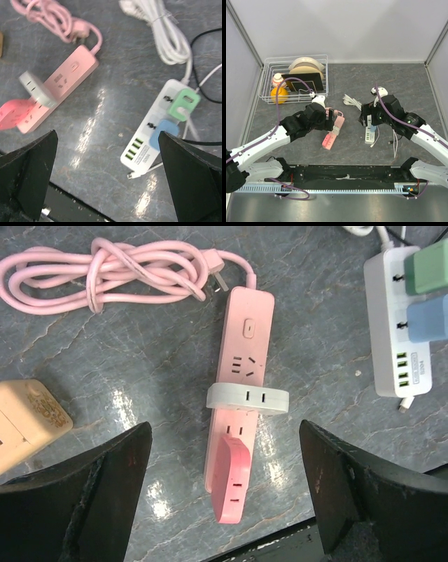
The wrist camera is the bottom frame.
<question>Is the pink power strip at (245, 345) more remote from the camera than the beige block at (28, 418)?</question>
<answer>Yep</answer>
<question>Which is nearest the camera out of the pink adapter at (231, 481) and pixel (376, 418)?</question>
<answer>The pink adapter at (231, 481)</answer>
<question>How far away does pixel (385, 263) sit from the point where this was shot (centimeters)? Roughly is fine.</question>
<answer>Roughly 28 cm</answer>
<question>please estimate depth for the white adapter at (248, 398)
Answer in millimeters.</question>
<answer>Roughly 209 mm</answer>
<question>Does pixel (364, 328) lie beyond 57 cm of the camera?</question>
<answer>Nope</answer>
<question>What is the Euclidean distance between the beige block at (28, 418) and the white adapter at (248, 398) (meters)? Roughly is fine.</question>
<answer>Roughly 0.17 m</answer>
